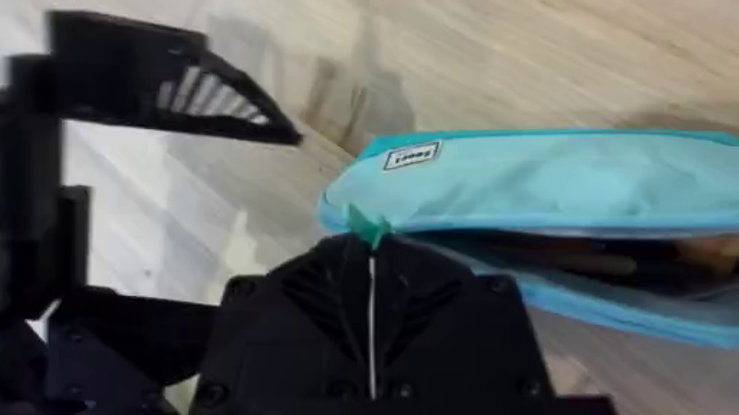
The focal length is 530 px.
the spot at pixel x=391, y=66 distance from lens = 0.353 meters
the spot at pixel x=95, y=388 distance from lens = 0.245 meters
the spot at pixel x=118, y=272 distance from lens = 0.491 meters
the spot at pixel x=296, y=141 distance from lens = 0.244 meters
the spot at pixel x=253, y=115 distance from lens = 0.230 meters
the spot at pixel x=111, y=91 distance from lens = 0.203 meters
